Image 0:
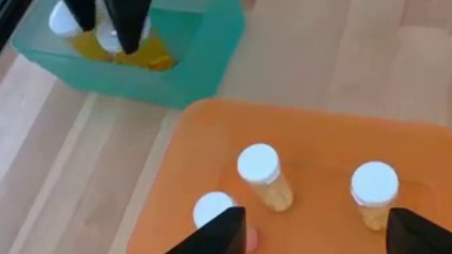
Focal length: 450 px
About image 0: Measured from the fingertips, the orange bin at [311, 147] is 21.5 cm away.
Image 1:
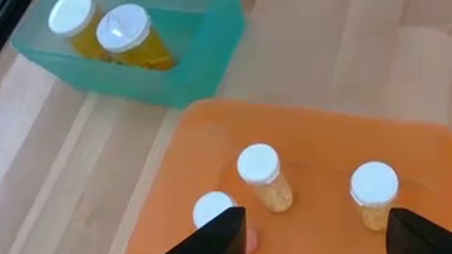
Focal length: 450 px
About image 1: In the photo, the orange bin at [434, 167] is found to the right of the gripper.
